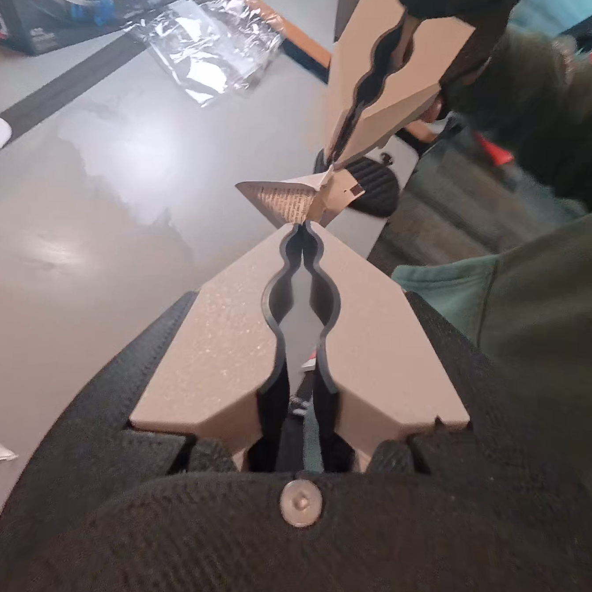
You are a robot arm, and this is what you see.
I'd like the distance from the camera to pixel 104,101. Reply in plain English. The picture puts pixel 104,101 at a depth of 57.8 cm.
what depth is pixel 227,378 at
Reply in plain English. Pixel 227,378 has a depth from the camera of 7.5 cm.
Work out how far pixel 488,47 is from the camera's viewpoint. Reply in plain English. Pixel 488,47 lies at roughly 16.4 cm from the camera.
